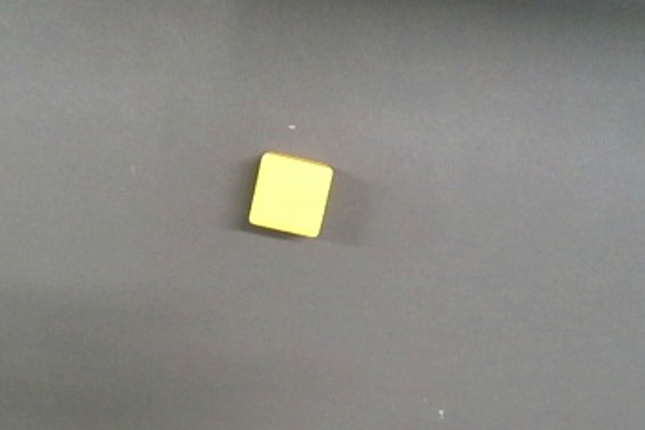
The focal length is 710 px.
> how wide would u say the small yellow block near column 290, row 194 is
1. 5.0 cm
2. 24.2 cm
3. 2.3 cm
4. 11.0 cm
1
